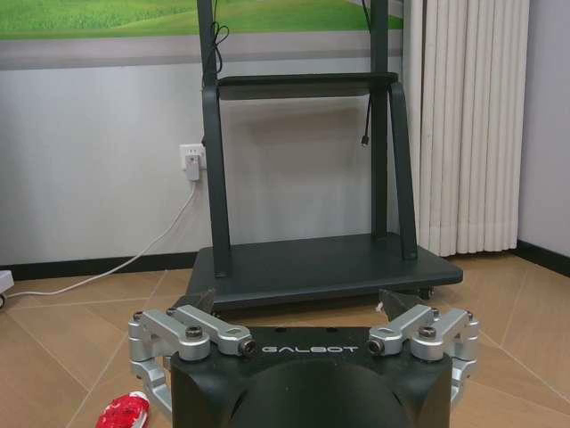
The camera sees the spot at (362, 218) at a depth of 49.6 in.
The estimated depth of the spot at (57, 19) from the camera is 40.8 in.
As the crow flies, the spot at (105, 37) to the spot at (43, 66) is 8.3 in.
The spot at (528, 127) has a depth from the camera of 43.6 in.
The z-distance from the camera to the spot at (126, 51) is 42.2 in.
Relative to the camera, the spot at (105, 37) sits at a depth of 41.7 in.
The z-distance from the camera to the spot at (43, 66) is 41.6 in.
